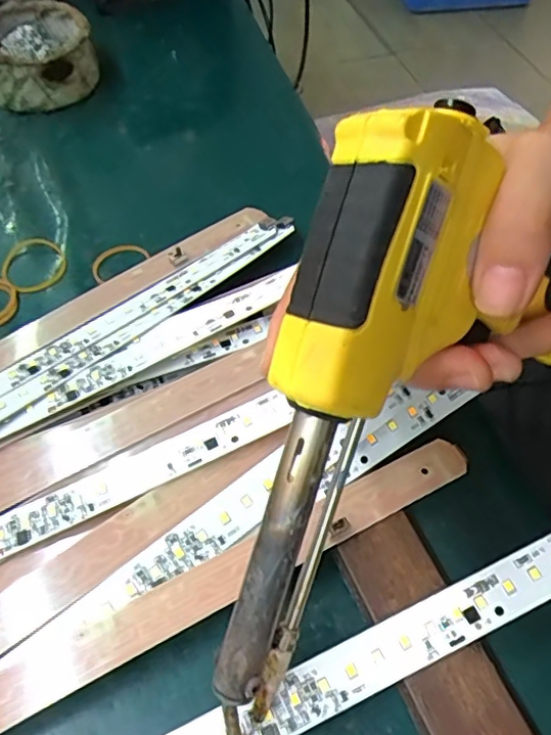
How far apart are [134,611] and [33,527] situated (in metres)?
0.051

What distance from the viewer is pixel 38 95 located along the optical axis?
413mm

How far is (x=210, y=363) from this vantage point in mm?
257

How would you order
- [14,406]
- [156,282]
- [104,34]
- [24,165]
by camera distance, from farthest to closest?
1. [104,34]
2. [24,165]
3. [156,282]
4. [14,406]

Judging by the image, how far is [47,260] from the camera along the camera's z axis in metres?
0.333

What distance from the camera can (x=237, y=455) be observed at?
22.3 cm

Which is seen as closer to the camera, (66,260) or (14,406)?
(14,406)

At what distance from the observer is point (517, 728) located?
0.181m

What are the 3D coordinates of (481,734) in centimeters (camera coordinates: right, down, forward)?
(6.4, 11.3, 18.0)

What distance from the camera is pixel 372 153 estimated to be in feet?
0.480

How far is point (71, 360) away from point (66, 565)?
0.096 metres

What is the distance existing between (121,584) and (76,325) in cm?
13.4

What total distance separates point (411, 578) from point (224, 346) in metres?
0.124

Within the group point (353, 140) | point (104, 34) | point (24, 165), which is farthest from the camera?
point (104, 34)

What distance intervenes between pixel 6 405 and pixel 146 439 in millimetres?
67

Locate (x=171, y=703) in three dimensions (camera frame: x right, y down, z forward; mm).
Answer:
(-36, 115, 202)

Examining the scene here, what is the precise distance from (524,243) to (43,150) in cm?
33.4

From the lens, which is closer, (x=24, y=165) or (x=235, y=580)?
(x=235, y=580)

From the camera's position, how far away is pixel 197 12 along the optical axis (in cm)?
49.2

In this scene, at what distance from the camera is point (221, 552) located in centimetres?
21.2

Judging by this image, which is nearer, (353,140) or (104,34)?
(353,140)

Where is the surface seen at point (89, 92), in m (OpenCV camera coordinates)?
(-0.139, -0.206, 0.437)

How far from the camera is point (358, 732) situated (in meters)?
0.196
